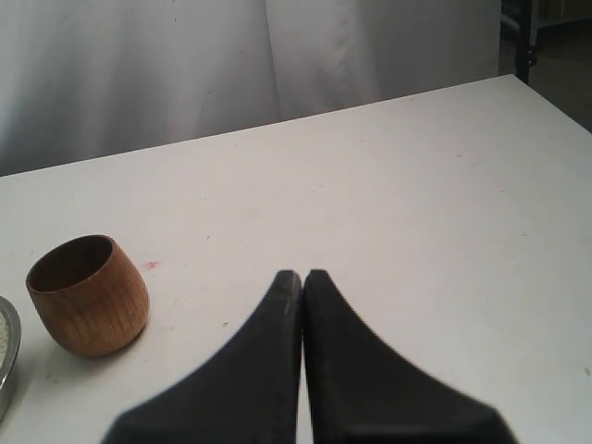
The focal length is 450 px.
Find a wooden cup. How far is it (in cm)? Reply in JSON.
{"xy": [89, 296], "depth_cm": 32.7}
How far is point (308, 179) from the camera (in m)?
0.538
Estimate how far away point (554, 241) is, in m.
0.381
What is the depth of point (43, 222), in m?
0.571
